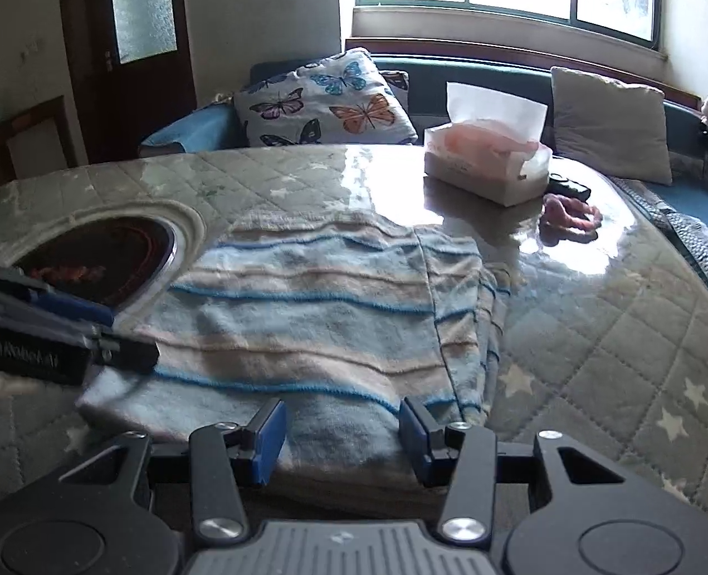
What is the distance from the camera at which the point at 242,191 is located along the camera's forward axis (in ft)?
1.45

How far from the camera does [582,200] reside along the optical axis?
402 mm

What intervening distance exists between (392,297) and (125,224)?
33.6 centimetres

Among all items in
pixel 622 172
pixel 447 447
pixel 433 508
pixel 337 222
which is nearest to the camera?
pixel 447 447

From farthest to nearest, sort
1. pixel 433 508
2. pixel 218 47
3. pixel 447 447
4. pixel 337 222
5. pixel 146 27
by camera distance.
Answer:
pixel 146 27 > pixel 218 47 > pixel 337 222 > pixel 433 508 > pixel 447 447

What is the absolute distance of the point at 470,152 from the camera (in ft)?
1.30

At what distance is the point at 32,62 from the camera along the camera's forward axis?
1.75 m

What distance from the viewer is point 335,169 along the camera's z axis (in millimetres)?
484

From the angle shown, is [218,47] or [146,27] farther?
[146,27]

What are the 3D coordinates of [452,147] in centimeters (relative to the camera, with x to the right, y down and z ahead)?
(10.4, -14.9, 41.3)

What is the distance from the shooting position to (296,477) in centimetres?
15.0

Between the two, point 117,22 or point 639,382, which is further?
point 117,22

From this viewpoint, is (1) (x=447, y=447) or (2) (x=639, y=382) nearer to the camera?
(1) (x=447, y=447)

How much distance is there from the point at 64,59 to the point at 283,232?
262.7 cm

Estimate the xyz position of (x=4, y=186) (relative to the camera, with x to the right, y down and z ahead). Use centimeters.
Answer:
(-74.9, -23.1, 63.0)

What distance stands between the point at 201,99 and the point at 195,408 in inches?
84.43

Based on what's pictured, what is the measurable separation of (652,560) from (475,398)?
0.404 ft

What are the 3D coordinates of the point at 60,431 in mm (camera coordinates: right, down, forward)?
(-167, 80, 181)

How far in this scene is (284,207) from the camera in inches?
15.61

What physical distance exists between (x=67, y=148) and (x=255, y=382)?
109.81 inches

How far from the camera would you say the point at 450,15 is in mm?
1984

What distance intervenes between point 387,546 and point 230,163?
54.9 cm

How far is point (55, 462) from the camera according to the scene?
16.3 cm
